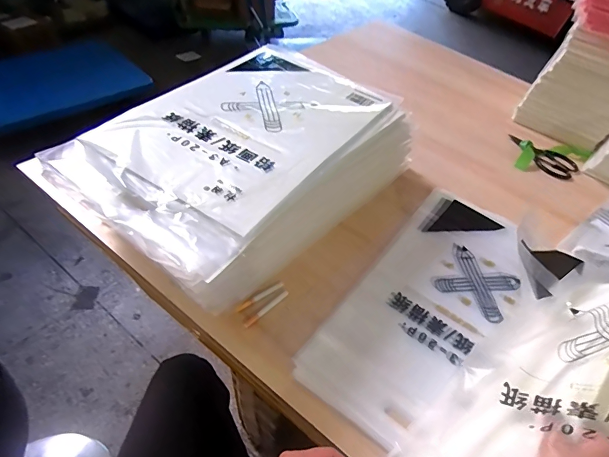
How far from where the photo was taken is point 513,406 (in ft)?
1.241

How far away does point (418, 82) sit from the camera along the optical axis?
3.513 ft

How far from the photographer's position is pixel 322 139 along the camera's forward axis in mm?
604

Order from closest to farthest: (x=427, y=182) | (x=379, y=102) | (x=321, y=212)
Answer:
(x=321, y=212) → (x=379, y=102) → (x=427, y=182)

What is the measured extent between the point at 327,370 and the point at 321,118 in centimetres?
39.6

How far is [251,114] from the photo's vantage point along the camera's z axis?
2.077 feet

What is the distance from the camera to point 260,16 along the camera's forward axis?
2450 mm

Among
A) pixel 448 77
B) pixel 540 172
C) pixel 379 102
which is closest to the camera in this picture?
pixel 379 102

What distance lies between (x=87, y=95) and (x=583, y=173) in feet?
6.356

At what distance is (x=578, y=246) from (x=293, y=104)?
1.861ft

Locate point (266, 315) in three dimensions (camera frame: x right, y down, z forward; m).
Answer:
(-0.054, 0.128, 0.560)

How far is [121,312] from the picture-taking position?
137.6cm

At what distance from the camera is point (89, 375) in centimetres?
124.2

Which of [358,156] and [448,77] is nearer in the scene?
[358,156]

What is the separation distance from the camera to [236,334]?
0.535 meters

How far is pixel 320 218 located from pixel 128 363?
101.0 cm

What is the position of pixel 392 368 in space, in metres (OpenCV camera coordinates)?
(0.124, 0.196, 0.517)

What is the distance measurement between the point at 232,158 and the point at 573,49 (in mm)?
798

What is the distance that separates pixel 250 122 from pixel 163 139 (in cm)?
13.2

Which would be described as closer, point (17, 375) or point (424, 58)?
point (424, 58)

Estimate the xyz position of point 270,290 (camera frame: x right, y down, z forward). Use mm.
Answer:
(-51, 95, 583)

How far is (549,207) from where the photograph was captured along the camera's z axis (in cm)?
79.7

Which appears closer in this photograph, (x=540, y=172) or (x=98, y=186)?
(x=98, y=186)
